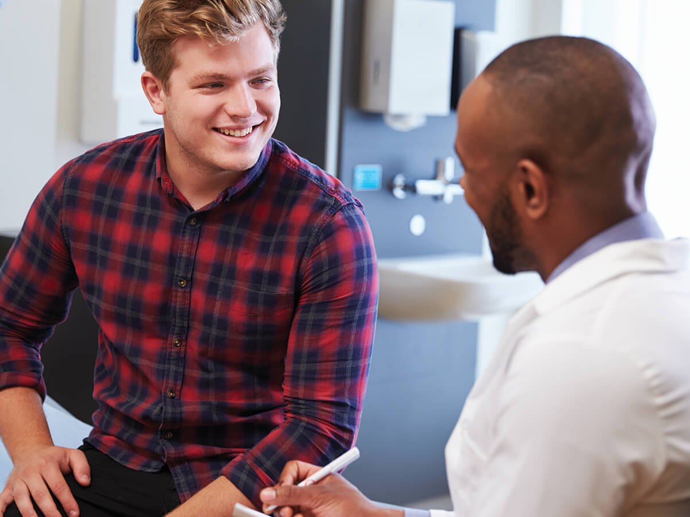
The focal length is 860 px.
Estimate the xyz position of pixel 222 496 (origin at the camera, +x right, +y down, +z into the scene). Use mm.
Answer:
(-164, 318, 1146)

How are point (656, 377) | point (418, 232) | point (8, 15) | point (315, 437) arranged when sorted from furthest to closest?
point (418, 232), point (8, 15), point (315, 437), point (656, 377)

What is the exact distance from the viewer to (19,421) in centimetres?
128

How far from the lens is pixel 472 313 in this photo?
230 centimetres

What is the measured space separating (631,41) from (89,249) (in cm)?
185

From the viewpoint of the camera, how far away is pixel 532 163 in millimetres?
732

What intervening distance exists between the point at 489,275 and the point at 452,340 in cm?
26

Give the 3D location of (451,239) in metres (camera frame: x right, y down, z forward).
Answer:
(0.34, -0.06, 2.71)

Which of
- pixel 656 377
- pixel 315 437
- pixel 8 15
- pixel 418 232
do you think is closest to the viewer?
pixel 656 377

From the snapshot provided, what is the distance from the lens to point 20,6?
7.04 feet

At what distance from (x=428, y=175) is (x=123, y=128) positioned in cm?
92

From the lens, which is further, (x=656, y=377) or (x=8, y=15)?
(x=8, y=15)

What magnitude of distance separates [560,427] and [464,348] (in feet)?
7.09

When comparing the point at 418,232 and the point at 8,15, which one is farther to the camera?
the point at 418,232

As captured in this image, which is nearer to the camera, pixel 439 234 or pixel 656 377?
pixel 656 377

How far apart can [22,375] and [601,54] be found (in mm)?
1000

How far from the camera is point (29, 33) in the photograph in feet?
7.12

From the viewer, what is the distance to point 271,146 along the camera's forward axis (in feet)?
4.39

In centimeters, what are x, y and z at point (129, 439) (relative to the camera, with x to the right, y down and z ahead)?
(-33, 27, 129)

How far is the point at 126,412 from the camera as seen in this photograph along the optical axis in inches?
50.3

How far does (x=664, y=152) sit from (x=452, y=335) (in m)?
0.84

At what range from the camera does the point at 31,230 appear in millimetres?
1356

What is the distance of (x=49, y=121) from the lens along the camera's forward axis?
7.34 feet
